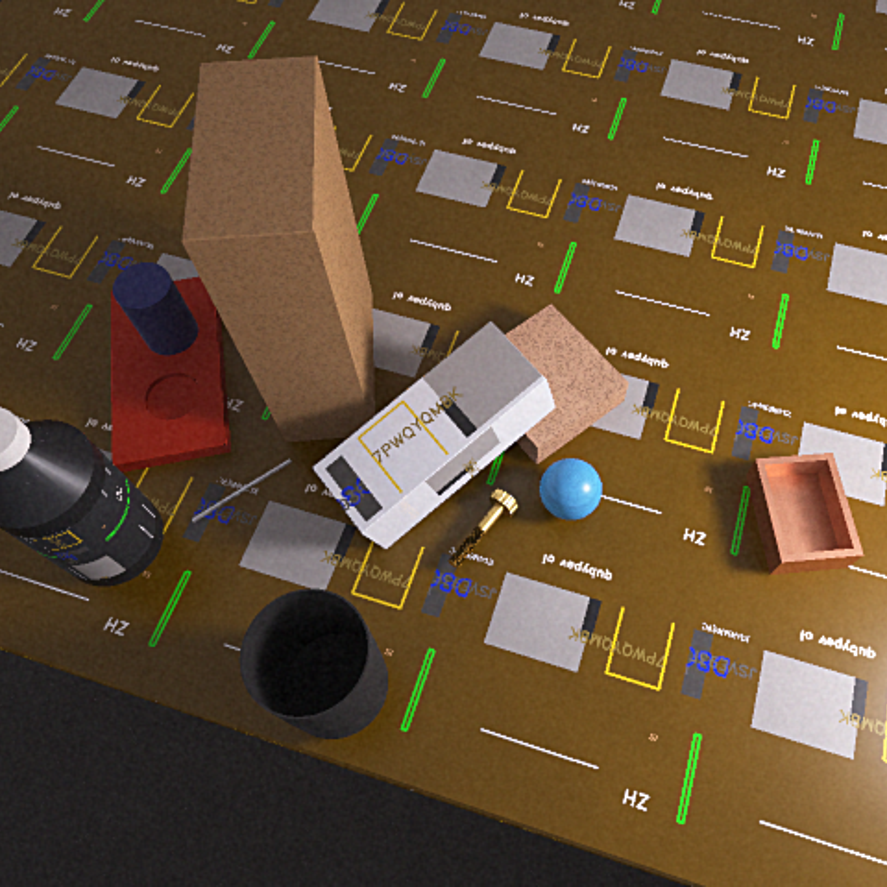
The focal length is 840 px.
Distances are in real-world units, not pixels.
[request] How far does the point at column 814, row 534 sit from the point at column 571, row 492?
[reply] 16.3 cm
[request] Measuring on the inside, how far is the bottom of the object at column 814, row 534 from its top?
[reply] 2.1 cm
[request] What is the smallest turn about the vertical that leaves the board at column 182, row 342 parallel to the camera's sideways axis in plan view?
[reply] 80°
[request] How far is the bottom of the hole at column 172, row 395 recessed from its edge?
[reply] 0.5 cm
